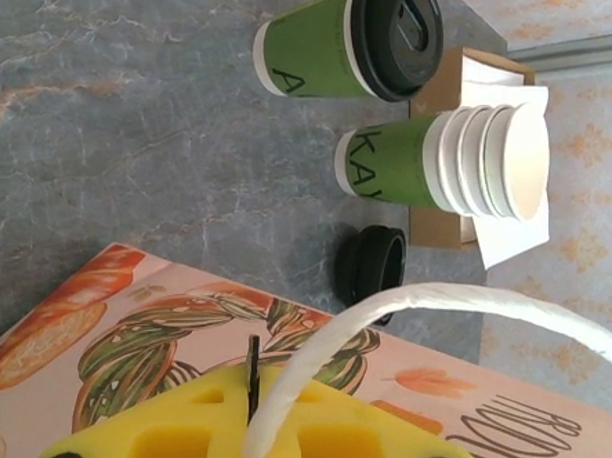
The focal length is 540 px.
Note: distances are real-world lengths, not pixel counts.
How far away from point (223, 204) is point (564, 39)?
606 mm

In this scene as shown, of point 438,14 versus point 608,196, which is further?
point 608,196

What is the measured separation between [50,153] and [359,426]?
276 millimetres

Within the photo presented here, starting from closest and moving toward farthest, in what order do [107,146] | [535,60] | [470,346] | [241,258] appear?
[107,146]
[241,258]
[470,346]
[535,60]

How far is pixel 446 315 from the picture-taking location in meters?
0.682

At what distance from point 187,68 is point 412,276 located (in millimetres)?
357

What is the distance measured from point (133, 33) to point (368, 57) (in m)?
0.149

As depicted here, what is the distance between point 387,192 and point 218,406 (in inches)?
15.89

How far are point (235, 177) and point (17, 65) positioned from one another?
17.3 centimetres

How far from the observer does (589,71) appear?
77.0 cm

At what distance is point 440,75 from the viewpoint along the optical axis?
563 millimetres

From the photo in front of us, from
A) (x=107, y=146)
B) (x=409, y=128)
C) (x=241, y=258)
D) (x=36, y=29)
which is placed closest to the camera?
(x=36, y=29)

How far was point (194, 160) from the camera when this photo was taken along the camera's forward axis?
37.3 cm

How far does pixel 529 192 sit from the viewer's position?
1.390ft

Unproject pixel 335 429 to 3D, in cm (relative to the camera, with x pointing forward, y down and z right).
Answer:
(7.4, 2.6, 0.4)

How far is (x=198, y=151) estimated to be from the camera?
0.375 metres

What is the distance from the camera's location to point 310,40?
36.3 cm

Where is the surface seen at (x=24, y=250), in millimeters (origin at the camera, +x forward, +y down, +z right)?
(287, 12, -156)

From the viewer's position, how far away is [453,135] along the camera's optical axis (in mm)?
411

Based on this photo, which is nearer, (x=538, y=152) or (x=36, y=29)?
(x=36, y=29)

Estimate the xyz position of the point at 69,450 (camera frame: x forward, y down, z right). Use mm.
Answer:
(64, 27, -28)

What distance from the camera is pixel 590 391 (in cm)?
73.6
